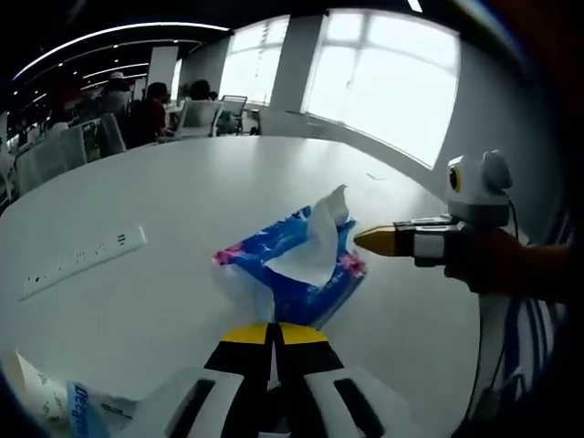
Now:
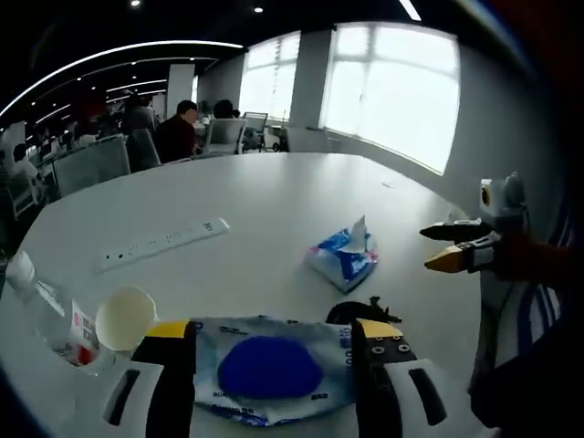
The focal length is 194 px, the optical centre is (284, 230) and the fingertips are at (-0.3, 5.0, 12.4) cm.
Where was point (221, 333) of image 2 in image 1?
[105, 412]
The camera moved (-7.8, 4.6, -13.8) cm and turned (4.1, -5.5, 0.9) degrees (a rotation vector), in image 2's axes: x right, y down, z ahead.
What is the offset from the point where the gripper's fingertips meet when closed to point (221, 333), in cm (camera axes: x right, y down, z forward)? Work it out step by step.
In image 1: (105, 412)
Lens distortion: too large to triangulate
Estimated depth ~ 20.3 cm
Right of the camera ~ -7.6 cm
Down from the camera ~ 12.5 cm
Offset = (right, down, depth) - fingertips = (-7.6, 12.5, 20.3) - (-0.3, 5.0, 12.4) = (-7.3, 7.5, 7.9) cm
Between the fingers? no
